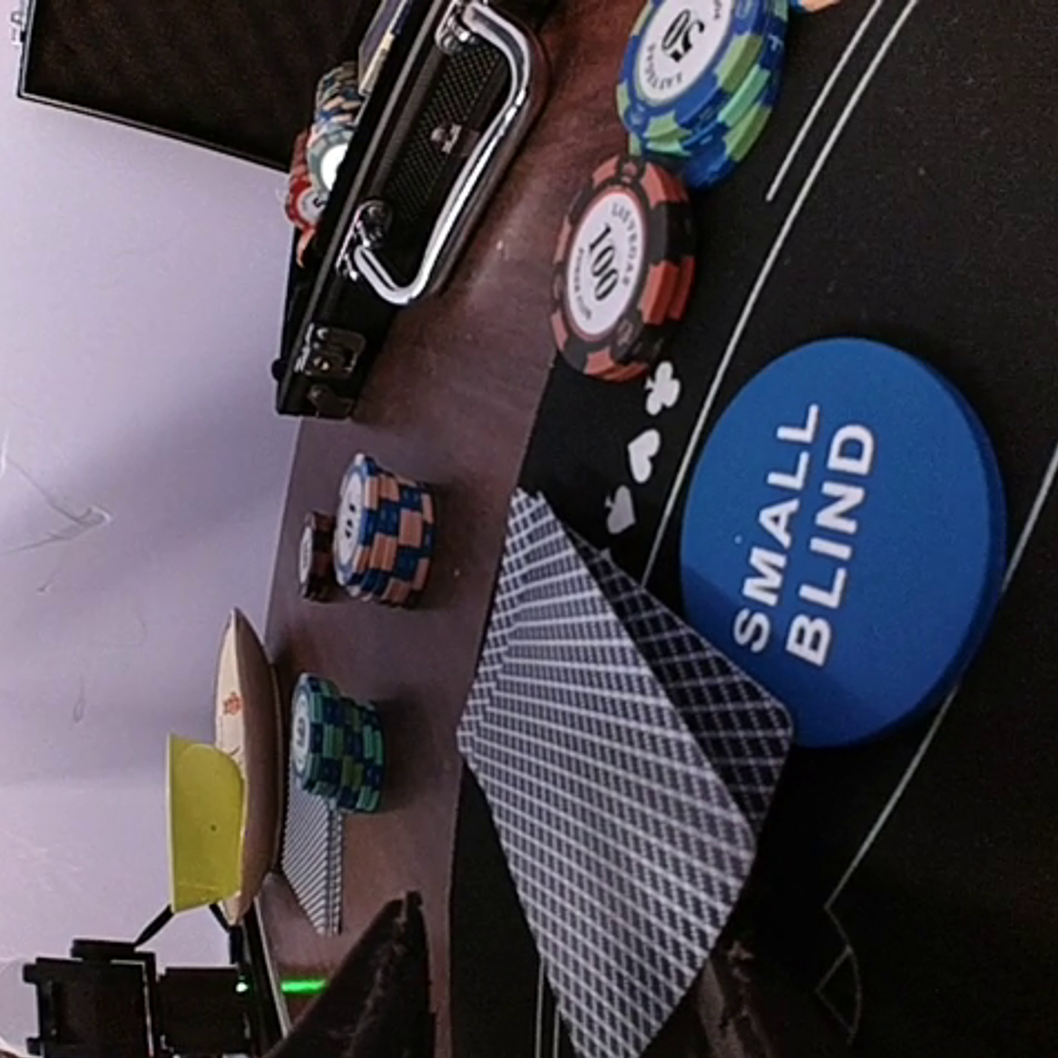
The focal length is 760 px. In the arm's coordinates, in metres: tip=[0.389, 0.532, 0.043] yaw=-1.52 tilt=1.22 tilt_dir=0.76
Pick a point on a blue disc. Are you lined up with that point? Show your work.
Blue disc: at (843, 517)
Where the gripper would land if lowered vertically: (600, 928)
Offset right in the image ≈ 0.042 m
Offset up in the image ≈ 0.048 m
Image right, in the arm's axes = (cos(yaw), sin(yaw)) = (cos(-1.52), sin(-1.52)) = (0.051, -0.999)
Image up, in the arm's axes = (-sin(yaw), cos(yaw)) = (0.999, 0.051)
Move = offset right · image right + offset up · image up = 0.042 · (0.051, -0.999) + 0.048 · (0.999, 0.051) = (0.050, -0.040) m
Target = tip + move = (0.389, 0.532) + (0.050, -0.040) = (0.439, 0.492) m
Distance to move = √(0.050² + (-0.040)²) = 0.064 m
Lined up (within 0.02 m)? 0.064 ≥ 0.02, so no
